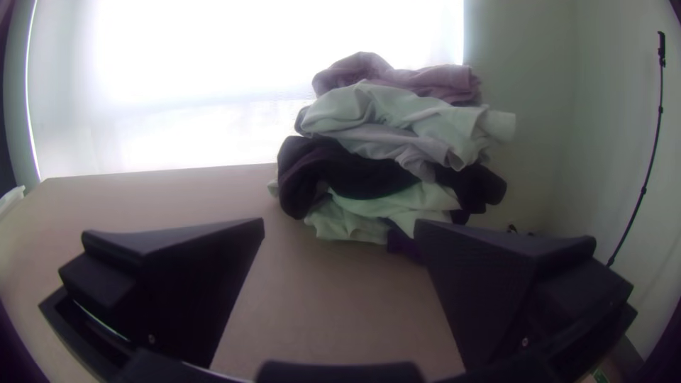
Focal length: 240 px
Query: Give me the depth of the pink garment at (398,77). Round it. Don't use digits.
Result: Twenty-nine centimetres
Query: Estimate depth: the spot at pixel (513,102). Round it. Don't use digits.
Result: Eighty-one centimetres
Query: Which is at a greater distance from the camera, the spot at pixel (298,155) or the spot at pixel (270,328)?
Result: The spot at pixel (298,155)
